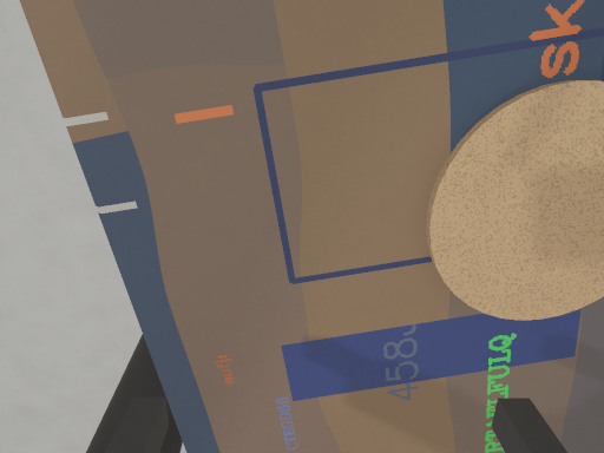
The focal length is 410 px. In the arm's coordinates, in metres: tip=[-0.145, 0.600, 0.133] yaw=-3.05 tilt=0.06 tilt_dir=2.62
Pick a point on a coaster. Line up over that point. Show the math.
Coaster: pixel (525, 205)
Going straight down, the gripper lands at: (312, 285)
Offset right in the image ≈ 0.077 m
Offset up in the image ≈ 0.034 m
Image right, in the arm's axes = (cos(yaw), sin(yaw)) = (cos(-3.05), sin(-3.05)) = (-0.996, -0.091)
Image up, in the arm's axes = (-sin(yaw), cos(yaw)) = (0.091, -0.996)
Move = offset right * image right + offset up * image up = 0.077 * (-0.996, -0.091) + 0.034 * (0.091, -0.996) = (-0.074, -0.041) m
Target = tip + move = (-0.145, 0.600) + (-0.074, -0.041) = (-0.219, 0.559) m
Distance to move = sqrt((-0.074)^2 + (-0.041)^2) = 0.085 m
Lined up before the move (within 0.02 m)? 0.085 >= 0.02, so no
